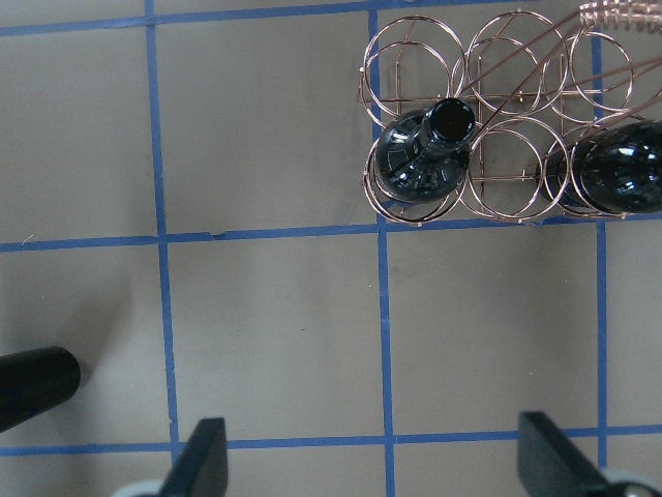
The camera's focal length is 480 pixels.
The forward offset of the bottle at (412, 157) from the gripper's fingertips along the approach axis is 7.4 inches.
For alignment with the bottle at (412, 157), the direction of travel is right.
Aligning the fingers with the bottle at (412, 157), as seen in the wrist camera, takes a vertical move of 4.2 inches up.
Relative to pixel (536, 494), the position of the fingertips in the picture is higher.
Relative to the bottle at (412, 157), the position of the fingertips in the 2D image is lower.
